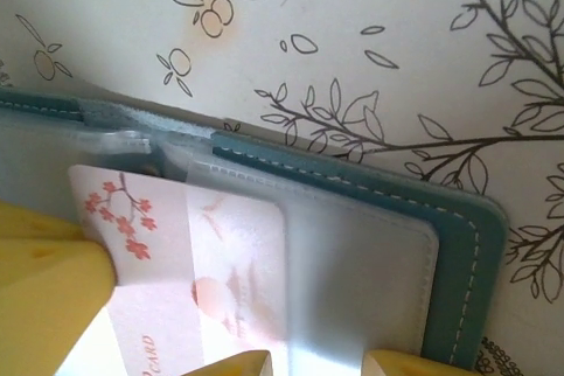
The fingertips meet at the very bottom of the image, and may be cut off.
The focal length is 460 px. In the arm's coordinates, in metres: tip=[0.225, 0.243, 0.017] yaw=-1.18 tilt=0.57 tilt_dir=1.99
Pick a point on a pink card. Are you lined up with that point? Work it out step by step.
Pink card: at (197, 253)
Spot straight below the gripper: (337, 355)
Offset right in the image ≈ -0.033 m
Offset up in the image ≈ 0.017 m
Image right, in the arm's axes = (cos(yaw), sin(yaw)) = (cos(-1.18), sin(-1.18)) = (0.381, -0.925)
Image up, in the arm's axes = (-sin(yaw), cos(yaw)) = (0.925, 0.381)
Move = offset right × image right + offset up × image up = -0.033 × (0.381, -0.925) + 0.017 × (0.925, 0.381) = (0.003, 0.037) m
Target = tip + move = (0.225, 0.243) + (0.003, 0.037) = (0.228, 0.280) m
Distance to move = √(0.003² + 0.037²) = 0.037 m
Lined up (within 0.02 m)? 0.037 ≥ 0.02, so no
